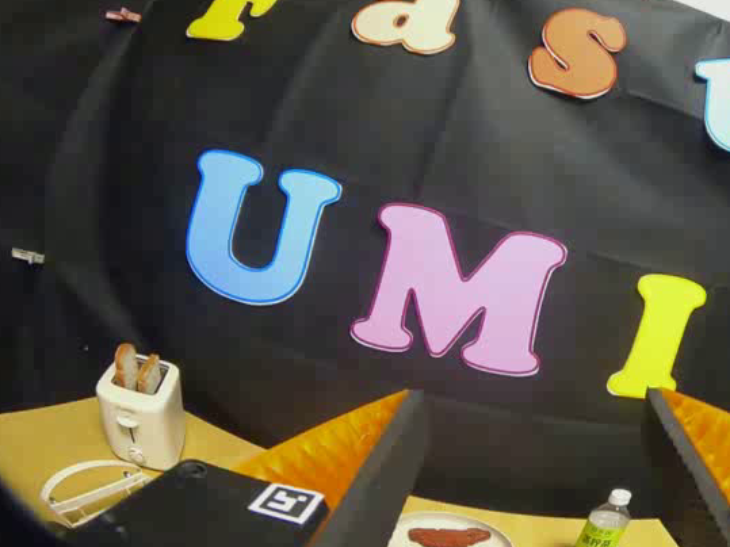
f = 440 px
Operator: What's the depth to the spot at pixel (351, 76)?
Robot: Relative to the camera, the spot at pixel (351, 76) sits at a depth of 79.4 cm.
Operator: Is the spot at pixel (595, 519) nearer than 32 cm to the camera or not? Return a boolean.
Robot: false
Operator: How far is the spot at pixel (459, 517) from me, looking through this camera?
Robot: The distance from the camera to the spot at pixel (459, 517) comes out to 64.2 cm.
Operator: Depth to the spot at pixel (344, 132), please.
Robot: The distance between the lens and the spot at pixel (344, 132) is 79.7 cm.
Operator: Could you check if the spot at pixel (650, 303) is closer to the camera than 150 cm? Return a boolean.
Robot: true
